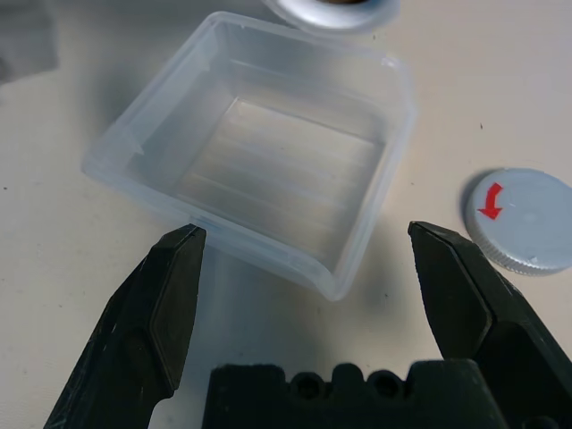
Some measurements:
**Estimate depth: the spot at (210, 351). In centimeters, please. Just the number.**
11.6

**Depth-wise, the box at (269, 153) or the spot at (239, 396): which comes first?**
spot at (239, 396)

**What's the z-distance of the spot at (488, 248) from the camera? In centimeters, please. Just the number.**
12.0

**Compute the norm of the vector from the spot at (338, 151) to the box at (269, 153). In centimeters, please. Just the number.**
3.0

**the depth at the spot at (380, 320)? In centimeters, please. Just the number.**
11.5

